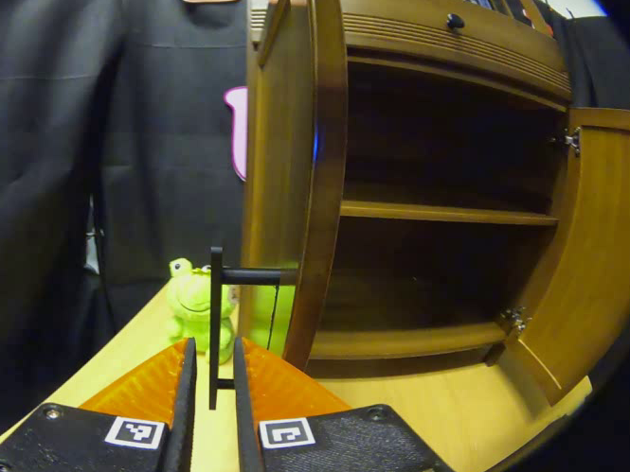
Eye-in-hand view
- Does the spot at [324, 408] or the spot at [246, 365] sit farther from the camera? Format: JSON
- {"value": "spot at [246, 365]"}
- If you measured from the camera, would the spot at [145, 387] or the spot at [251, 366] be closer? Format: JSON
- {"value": "spot at [145, 387]"}
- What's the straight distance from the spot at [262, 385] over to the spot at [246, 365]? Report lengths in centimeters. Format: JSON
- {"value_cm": 1.6}
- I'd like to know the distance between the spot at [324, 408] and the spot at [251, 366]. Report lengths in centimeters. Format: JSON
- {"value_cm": 3.8}
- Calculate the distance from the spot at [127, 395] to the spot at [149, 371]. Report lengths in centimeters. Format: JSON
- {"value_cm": 1.8}
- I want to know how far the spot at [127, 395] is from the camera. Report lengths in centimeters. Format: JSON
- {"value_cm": 7.2}
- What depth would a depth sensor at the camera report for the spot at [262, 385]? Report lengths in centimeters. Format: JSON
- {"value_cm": 9.6}
